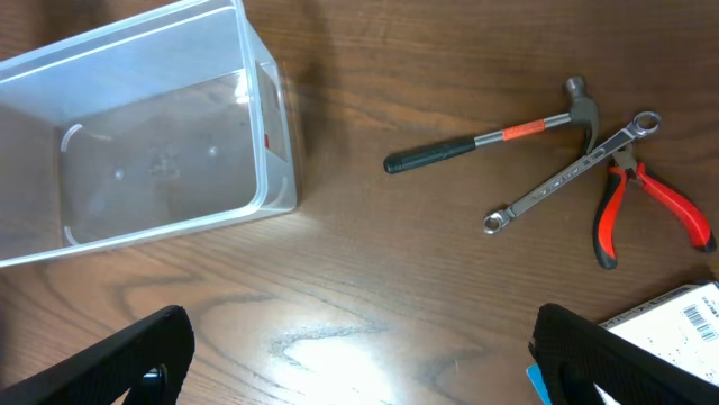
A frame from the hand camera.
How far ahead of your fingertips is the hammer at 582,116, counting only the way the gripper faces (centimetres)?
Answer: Approximately 23.4 cm
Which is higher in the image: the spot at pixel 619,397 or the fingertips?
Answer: The fingertips
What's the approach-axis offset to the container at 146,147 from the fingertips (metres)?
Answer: Approximately 0.317 m
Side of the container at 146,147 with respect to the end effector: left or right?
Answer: Left
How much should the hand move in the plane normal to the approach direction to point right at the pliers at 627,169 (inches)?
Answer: Right by 8.5 in and down by 1.0 in
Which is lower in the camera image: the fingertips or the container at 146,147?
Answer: The fingertips
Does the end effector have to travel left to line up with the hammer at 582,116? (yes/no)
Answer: No
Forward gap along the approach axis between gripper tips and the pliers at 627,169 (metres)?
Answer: Approximately 0.204 m
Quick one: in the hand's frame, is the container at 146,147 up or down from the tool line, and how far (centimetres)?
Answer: Down by 4.2 cm
